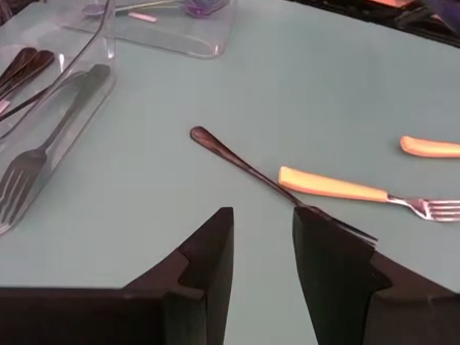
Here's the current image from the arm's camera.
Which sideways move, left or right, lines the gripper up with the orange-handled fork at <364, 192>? right
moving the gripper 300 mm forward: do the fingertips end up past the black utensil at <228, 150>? yes
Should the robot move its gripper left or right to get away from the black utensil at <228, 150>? right
